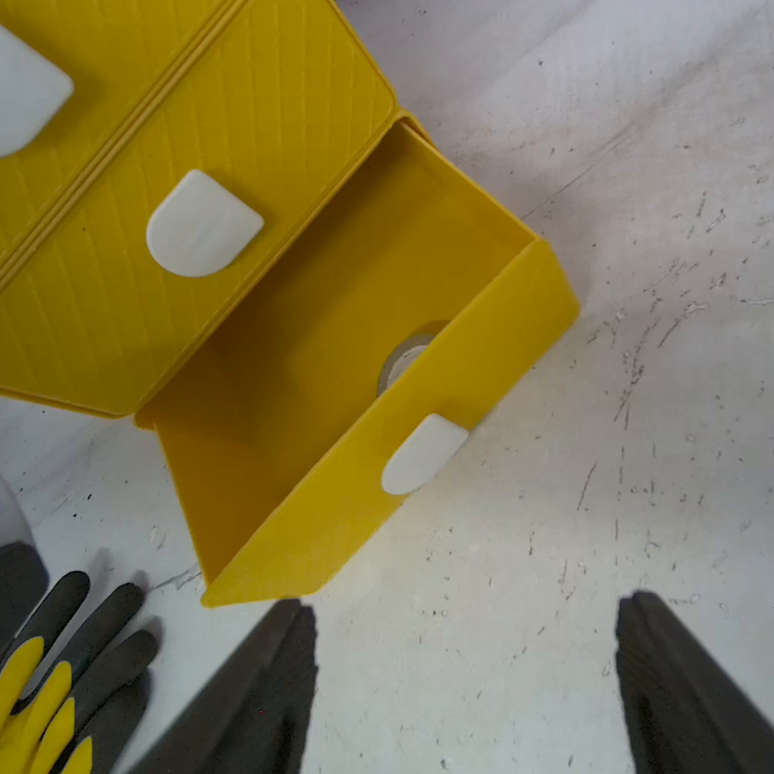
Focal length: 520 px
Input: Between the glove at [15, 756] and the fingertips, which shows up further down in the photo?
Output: the glove at [15, 756]
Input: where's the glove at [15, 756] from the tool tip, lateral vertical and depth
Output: left 9.2 inches, down 8.6 inches, forward 3.3 inches
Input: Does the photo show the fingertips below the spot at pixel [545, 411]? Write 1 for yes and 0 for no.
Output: 1
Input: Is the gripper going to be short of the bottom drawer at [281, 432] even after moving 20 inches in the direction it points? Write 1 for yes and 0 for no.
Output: 0
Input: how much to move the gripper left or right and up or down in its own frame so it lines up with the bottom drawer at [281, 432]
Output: left 4.0 inches, down 3.6 inches
